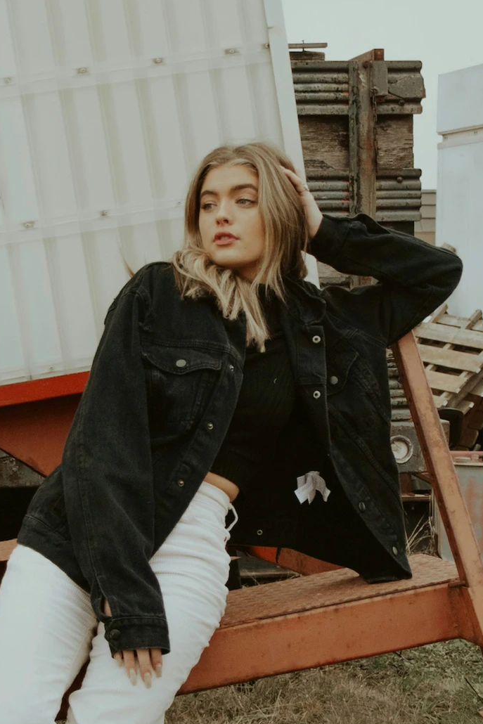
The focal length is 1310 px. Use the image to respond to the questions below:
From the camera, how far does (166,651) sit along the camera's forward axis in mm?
2819

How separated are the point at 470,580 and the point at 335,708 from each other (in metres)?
1.99

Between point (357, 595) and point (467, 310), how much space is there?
933 cm

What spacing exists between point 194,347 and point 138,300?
18 cm

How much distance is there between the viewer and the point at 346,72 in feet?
24.5

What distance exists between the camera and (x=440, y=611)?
3486 mm

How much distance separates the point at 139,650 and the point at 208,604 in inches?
11.4

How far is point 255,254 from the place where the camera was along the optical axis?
11.0 ft

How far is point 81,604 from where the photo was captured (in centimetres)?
295

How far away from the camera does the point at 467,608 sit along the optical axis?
11.3ft

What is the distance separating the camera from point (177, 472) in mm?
3081

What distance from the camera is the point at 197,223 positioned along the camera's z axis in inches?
135

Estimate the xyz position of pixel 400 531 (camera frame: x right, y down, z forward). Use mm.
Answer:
(424, 454, 3478)

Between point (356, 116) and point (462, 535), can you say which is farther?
point (356, 116)

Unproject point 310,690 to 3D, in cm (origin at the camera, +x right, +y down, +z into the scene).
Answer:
(30, 141, 551)

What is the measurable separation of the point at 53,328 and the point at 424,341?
326 inches

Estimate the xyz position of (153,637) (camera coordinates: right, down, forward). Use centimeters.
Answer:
(-19, 60, 279)

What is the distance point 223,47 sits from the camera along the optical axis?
12.6 feet

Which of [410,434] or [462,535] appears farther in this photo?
[410,434]

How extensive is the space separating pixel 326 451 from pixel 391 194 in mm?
4244
